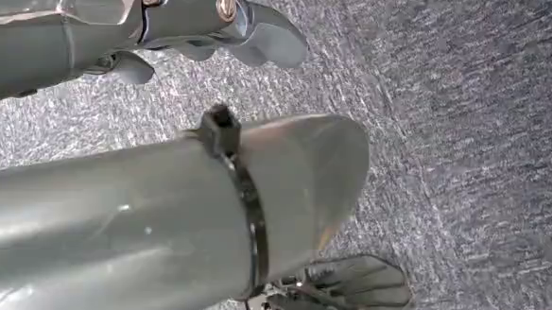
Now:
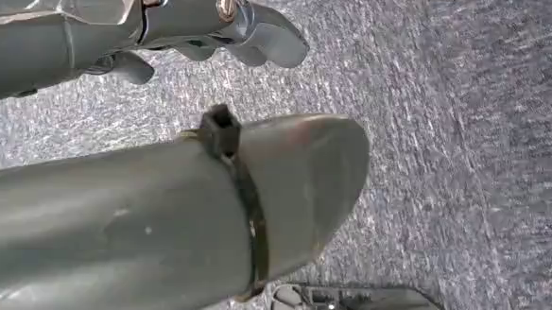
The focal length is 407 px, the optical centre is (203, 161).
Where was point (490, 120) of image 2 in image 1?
[412, 90]
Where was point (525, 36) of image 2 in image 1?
[428, 13]
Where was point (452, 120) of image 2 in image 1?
[380, 95]
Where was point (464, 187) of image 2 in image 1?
[400, 154]
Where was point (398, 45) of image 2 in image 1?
[324, 35]
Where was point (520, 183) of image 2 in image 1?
[446, 143]
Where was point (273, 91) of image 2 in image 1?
[218, 91]
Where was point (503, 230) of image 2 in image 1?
[438, 187]
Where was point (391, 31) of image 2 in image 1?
[316, 23]
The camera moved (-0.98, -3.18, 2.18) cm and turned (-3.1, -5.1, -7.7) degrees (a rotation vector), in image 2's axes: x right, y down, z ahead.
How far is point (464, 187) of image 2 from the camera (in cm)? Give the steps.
Same point in image 1: (400, 154)
Lens distortion: small
With the camera's turn undone = (400, 154) rotated by (3.1, 5.1, 7.7) degrees = (448, 161)
Shift in y = 161 - 187 = -26 px
Pixels from centre = 161 - 161 = 0 px
Depth = (focal length · move down - pixels from centre · move ahead) / shift = (407 · (-3.18) - 0 · 2.18) / (-26) = (-1294.26 - 0) / (-26) = -1294.26 / (-26) = 49.8 cm
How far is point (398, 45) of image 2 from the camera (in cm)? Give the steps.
Same point in image 1: (324, 35)
Lens distortion: small
With the camera's turn undone = (324, 35) rotated by (3.1, 5.1, 7.7) degrees = (385, 27)
Shift in y = 27 - 45 = -18 px
Pixels from centre = 27 - 161 = -134 px
Depth = (focal length · move down - pixels from centre · move ahead) / shift = (407 · (-3.18) - (-134) · 2.18) / (-18) = (-1294.26 - (-292.12)) / (-18) = -1002.14 / (-18) = 55.7 cm
